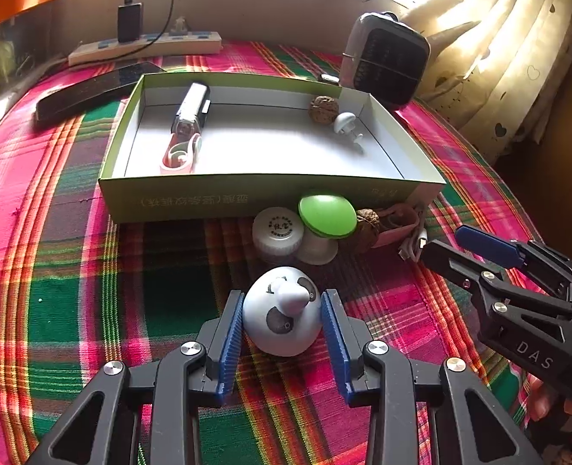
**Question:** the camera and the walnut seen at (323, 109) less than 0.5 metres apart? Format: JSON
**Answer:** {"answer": true}

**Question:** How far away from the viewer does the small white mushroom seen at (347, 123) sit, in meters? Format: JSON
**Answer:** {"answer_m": 0.232}

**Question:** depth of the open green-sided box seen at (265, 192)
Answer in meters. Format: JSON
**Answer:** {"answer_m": 0.142}

